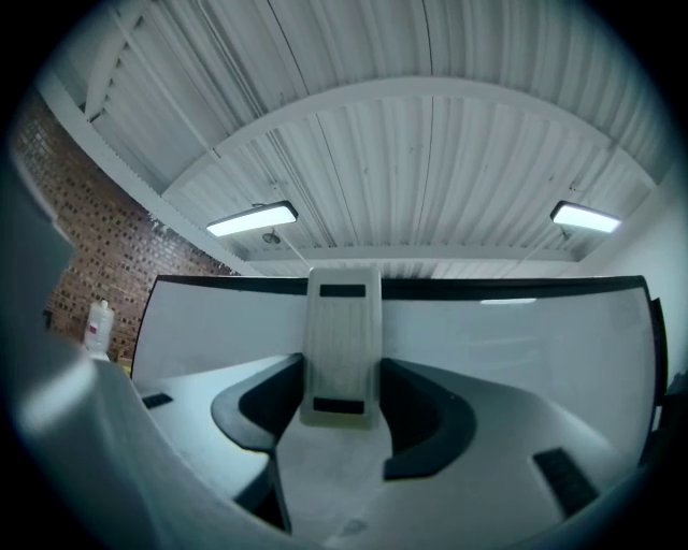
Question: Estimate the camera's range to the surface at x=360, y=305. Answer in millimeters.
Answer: 101 millimeters

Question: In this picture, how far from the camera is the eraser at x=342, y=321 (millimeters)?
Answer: 100 millimeters

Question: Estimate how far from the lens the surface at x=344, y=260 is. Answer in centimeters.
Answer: 231.3 centimeters

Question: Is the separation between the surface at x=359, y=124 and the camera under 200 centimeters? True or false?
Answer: true

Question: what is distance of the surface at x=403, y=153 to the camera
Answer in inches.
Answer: 40.5 inches

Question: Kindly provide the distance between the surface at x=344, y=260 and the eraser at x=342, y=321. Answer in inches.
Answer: 87.5 inches

